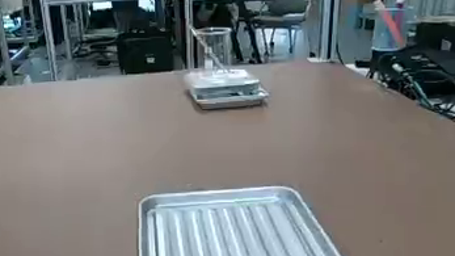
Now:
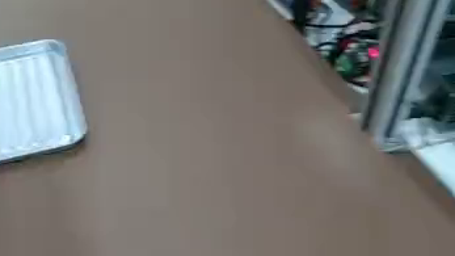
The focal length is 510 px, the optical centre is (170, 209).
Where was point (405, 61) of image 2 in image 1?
out of view
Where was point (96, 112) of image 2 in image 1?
out of view
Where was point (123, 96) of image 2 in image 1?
out of view
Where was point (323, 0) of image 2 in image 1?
out of view
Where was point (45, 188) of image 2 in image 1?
out of view
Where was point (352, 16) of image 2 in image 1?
out of view
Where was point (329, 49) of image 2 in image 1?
out of view
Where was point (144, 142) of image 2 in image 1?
out of view
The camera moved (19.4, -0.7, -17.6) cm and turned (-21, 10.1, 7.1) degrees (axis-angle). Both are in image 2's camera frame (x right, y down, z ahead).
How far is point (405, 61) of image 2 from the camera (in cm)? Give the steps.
Same point in image 1: out of view, so can't triangulate
Depth ≈ 53.6 cm
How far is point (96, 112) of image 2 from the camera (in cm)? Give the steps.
Same point in image 1: out of view, so can't triangulate
Depth ≈ 67.5 cm
